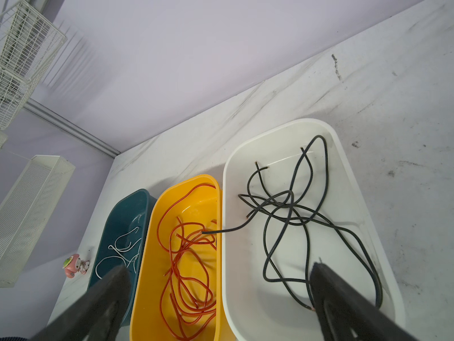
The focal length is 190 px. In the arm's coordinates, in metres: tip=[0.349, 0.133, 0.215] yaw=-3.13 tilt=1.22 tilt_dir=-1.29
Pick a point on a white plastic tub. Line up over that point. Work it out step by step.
White plastic tub: pixel (265, 315)
Spot straight below the gripper: (316, 300)
Gap right in the image ≈ -0.063 m
Gap up in the image ≈ -0.011 m
Image right, in the arm's axes = (cos(yaw), sin(yaw)) = (cos(-3.13), sin(-3.13)) = (-1.000, -0.012)
Image up, in the arm's axes = (-sin(yaw), cos(yaw)) = (0.012, -1.000)
Move = gap right × image right + gap up × image up = -0.063 × (-1.000, -0.012) + (-0.011) × (0.012, -1.000) = (0.063, 0.012) m
New position = tip + move = (0.349, 0.133) + (0.063, 0.012) = (0.412, 0.145) m
Length of the move = √(0.063² + 0.012²) = 0.064 m
Lined up to begin with (within 0.02 m)? 0.064 ≥ 0.02, so no
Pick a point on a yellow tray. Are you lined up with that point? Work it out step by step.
Yellow tray: pixel (199, 209)
Spot straight below the gripper: (316, 300)
Gap right in the image ≈ -0.178 m
Gap up in the image ≈ 0.156 m
Image right, in the arm's axes = (cos(yaw), sin(yaw)) = (cos(-3.13), sin(-3.13)) = (-1.000, -0.012)
Image up, in the arm's axes = (-sin(yaw), cos(yaw)) = (0.012, -1.000)
Move = gap right × image right + gap up × image up = -0.178 × (-1.000, -0.012) + 0.156 × (0.012, -1.000) = (0.180, -0.154) m
New position = tip + move = (0.349, 0.133) + (0.180, -0.154) = (0.529, -0.021) m
Length of the move = √(0.180² + (-0.154)²) = 0.237 m
Lined up (within 0.02 m)? 0.237 ≥ 0.02, so no
